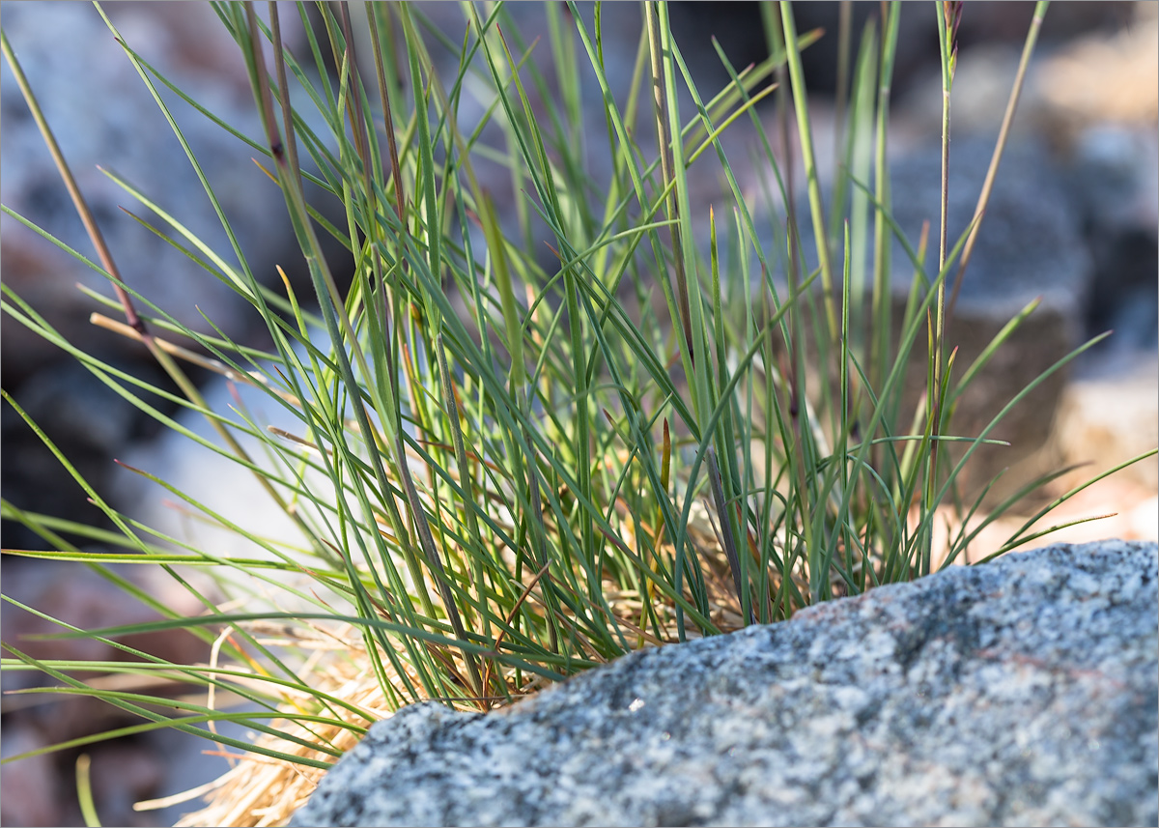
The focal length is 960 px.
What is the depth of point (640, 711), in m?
0.133
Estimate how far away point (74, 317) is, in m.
0.339
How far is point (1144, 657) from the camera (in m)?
0.127
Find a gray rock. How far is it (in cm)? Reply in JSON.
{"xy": [986, 293], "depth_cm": 34.5}
